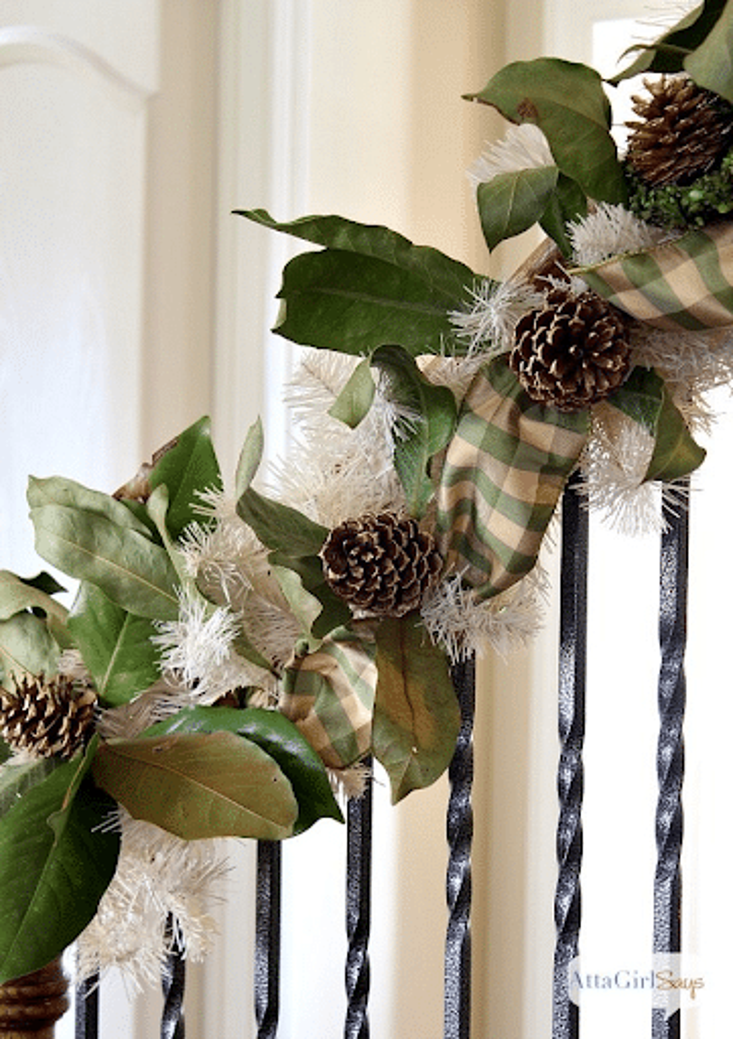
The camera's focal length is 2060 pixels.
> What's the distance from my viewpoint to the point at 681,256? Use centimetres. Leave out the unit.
109.2
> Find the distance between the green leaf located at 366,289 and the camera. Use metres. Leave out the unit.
1.169
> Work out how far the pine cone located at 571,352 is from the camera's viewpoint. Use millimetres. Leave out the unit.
1123
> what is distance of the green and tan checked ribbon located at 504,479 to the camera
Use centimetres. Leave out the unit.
115.5
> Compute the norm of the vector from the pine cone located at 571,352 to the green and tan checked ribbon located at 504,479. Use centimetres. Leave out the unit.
8.4
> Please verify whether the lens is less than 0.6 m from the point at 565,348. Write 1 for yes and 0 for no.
0
